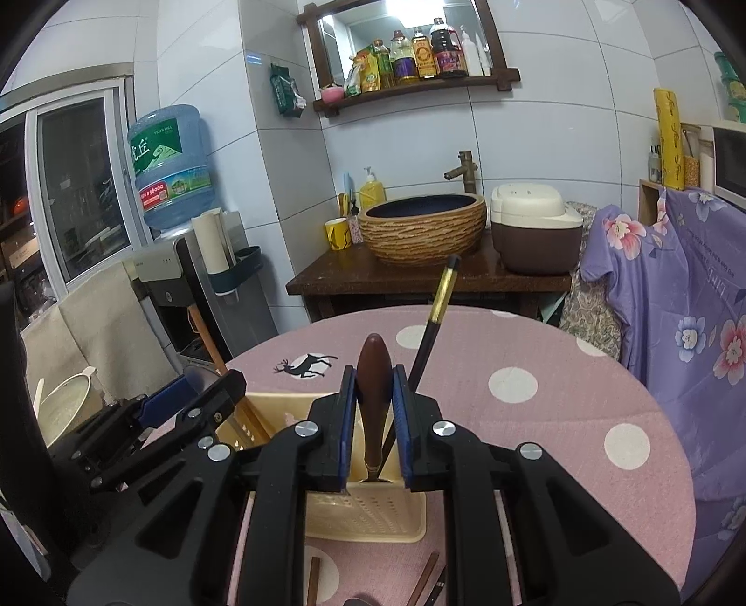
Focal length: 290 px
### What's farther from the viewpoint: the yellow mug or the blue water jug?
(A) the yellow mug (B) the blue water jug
(A) the yellow mug

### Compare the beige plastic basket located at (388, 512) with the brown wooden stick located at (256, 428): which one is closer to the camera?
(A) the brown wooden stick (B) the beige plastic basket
(B) the beige plastic basket

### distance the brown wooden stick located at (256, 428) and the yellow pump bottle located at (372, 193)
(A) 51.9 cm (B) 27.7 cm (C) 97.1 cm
(C) 97.1 cm

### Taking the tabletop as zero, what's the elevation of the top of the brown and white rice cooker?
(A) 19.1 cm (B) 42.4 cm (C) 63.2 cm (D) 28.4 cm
(A) 19.1 cm

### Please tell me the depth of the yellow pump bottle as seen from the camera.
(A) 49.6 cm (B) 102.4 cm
(B) 102.4 cm

